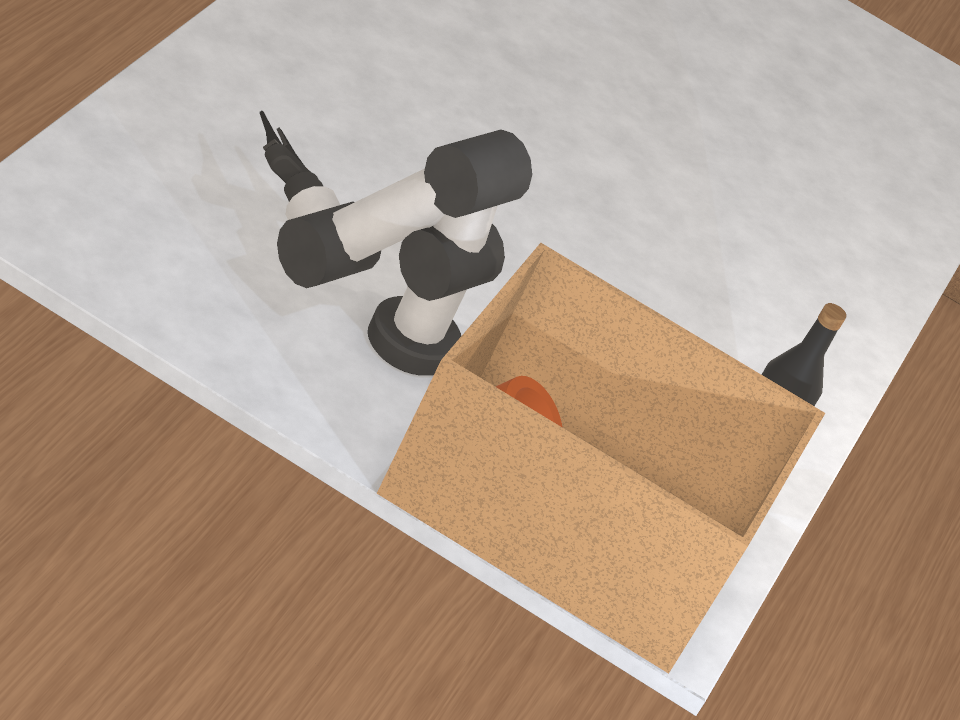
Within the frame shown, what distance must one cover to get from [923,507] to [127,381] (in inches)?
61.52

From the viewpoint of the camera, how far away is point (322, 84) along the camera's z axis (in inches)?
143.33

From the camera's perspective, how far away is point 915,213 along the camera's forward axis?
3.966 metres

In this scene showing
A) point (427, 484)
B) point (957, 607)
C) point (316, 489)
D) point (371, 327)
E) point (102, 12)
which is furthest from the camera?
point (102, 12)

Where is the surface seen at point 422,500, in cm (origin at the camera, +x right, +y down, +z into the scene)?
(-6.7, 16.4, 303.9)

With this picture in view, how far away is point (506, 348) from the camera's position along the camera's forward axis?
3250 millimetres

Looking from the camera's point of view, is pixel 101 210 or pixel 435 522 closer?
pixel 435 522

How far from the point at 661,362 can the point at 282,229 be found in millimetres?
493

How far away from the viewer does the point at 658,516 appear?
2913 mm

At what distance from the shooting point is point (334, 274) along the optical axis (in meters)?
3.191

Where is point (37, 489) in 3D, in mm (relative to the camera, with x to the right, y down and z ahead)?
(-704, 206, 4148)

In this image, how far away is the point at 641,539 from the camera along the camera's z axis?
9.640 feet

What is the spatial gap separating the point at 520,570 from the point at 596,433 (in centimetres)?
29.1

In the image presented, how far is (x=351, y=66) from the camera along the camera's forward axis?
12.139 ft

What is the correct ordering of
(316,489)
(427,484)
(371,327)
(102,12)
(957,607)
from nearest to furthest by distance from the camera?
(427,484) < (371,327) < (316,489) < (957,607) < (102,12)

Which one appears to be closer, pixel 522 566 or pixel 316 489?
pixel 522 566

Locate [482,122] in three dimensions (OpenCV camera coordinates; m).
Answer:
(0.004, -0.339, 3.717)

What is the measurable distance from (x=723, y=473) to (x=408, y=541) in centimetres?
124.7

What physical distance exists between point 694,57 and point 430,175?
1.060 meters

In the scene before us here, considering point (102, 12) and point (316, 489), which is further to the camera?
point (102, 12)

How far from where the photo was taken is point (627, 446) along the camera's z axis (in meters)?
3.249

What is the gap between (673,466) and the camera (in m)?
3.236

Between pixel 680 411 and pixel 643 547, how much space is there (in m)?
0.296
